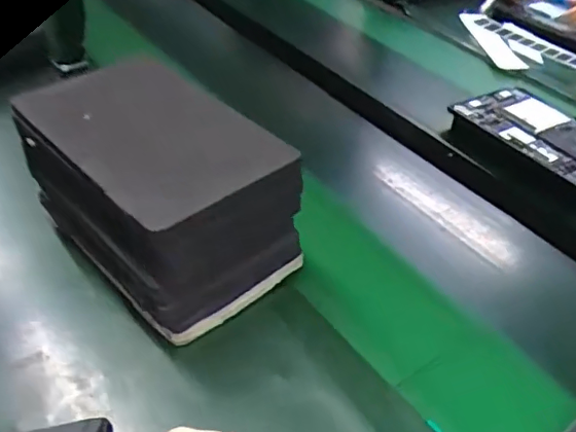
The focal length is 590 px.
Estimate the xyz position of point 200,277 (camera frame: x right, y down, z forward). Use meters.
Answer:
(-0.072, 0.051, 0.490)

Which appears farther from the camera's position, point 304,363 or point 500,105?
point 500,105

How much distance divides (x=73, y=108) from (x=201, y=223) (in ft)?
0.75

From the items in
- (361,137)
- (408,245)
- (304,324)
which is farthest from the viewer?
(361,137)

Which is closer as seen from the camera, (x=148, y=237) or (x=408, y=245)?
(x=148, y=237)

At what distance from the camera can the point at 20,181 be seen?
2.101 ft

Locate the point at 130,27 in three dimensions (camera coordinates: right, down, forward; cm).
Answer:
(-34.4, -41.2, 130.1)

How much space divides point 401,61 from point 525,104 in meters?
0.35

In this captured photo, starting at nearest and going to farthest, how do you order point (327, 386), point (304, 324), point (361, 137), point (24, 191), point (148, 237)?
1. point (148, 237)
2. point (327, 386)
3. point (304, 324)
4. point (24, 191)
5. point (361, 137)

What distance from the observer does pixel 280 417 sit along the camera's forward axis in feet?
1.61

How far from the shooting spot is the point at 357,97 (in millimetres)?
1005

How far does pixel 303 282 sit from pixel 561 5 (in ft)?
3.58

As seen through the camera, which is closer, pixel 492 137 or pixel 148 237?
pixel 148 237

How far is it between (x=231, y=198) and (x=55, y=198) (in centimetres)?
21.9

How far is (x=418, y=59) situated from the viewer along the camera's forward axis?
1.14 meters

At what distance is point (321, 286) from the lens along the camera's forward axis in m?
0.60

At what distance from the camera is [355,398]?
0.50 metres

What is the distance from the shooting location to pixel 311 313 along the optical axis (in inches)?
22.83

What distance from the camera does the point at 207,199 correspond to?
0.46 meters

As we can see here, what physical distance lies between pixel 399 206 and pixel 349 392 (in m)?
0.32

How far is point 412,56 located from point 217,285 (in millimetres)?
810

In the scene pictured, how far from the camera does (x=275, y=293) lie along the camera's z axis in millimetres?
587

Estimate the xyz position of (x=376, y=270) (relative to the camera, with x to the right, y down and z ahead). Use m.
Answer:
(0.095, 0.058, 0.626)
